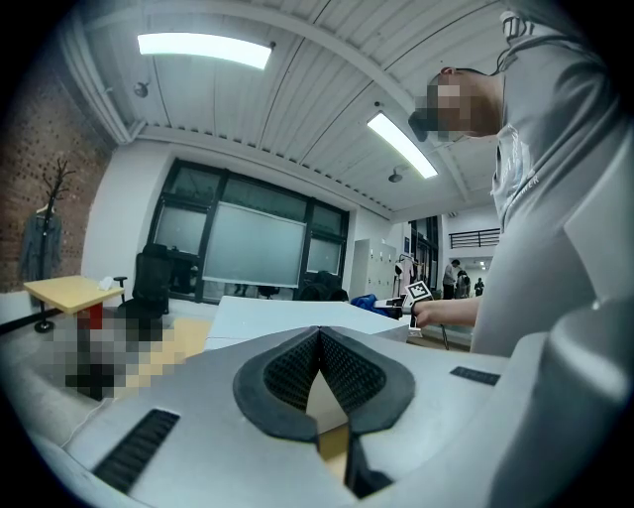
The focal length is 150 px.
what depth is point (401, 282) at 134.7in
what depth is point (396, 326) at 13.0in
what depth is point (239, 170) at 86.9in
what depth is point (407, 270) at 136.1in
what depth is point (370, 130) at 59.9in
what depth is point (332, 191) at 110.9in
